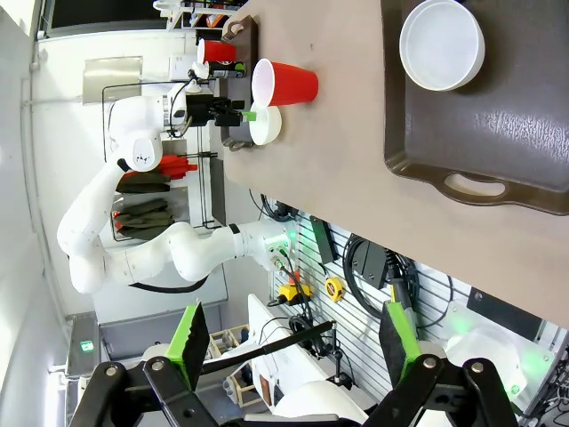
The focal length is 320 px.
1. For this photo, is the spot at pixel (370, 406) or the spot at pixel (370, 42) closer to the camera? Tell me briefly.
Should be the spot at pixel (370, 42).
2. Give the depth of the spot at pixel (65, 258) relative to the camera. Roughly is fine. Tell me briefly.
I'd say 3711 mm.
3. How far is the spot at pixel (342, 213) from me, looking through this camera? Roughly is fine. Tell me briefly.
Depth: 597 mm.
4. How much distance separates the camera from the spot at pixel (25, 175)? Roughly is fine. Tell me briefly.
2994 mm from the camera.
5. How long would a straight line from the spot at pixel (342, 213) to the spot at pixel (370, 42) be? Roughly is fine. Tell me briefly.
Straight line: 312 mm.
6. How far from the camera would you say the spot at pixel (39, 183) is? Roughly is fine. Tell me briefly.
Looks like 3311 mm.
